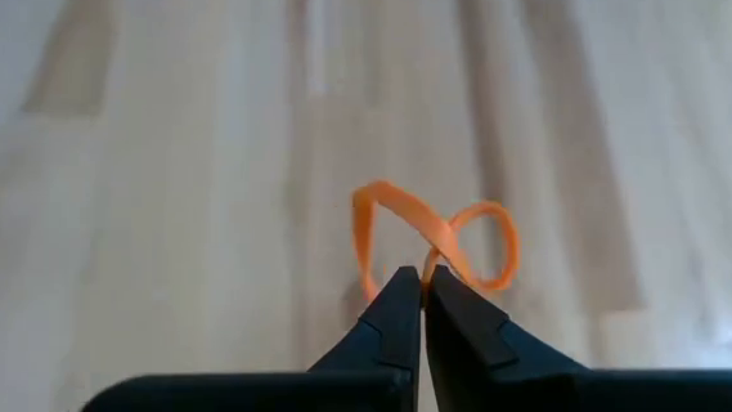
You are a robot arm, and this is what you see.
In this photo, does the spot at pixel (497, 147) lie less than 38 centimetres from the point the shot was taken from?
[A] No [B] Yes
B
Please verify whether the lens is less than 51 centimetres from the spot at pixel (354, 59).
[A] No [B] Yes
B
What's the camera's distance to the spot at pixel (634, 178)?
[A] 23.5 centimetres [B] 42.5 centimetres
A
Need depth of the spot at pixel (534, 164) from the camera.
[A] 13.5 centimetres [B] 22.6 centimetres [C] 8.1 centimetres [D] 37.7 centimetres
B
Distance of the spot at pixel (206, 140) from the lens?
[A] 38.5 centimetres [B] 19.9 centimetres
B
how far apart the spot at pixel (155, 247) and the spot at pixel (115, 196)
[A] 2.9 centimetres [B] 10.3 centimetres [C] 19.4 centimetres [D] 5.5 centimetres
A
